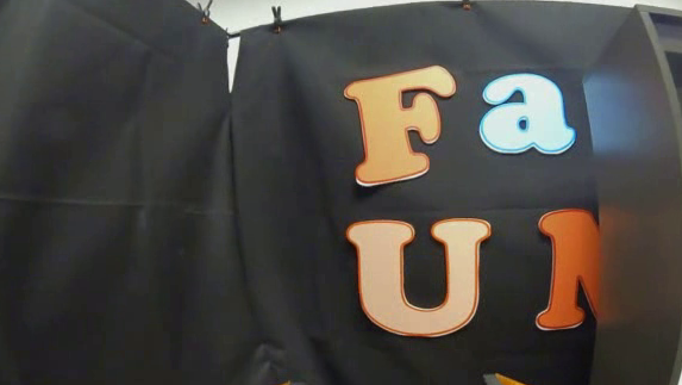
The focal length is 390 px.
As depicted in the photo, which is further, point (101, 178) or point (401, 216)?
point (401, 216)

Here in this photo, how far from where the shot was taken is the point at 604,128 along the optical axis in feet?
1.939

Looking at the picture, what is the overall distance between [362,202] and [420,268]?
0.239m

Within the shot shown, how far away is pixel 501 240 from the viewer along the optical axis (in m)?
0.816

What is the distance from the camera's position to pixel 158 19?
0.776 m

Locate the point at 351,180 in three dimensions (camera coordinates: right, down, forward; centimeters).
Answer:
(2.7, -3.5, 97.5)

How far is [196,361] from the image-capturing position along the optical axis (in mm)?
717

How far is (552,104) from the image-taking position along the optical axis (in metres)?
0.834

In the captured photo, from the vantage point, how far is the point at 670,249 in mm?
353

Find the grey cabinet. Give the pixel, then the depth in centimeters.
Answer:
[640,231], 45.1 centimeters

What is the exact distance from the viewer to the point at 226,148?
1.019 meters

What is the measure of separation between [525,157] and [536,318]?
0.441 m

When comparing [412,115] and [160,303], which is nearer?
[160,303]

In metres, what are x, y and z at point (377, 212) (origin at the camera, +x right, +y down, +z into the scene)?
(0.091, 0.057, 0.937)

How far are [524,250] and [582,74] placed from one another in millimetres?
563

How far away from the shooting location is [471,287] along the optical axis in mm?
820

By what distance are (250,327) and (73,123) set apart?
0.692m

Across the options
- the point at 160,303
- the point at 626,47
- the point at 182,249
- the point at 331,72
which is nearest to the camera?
the point at 626,47
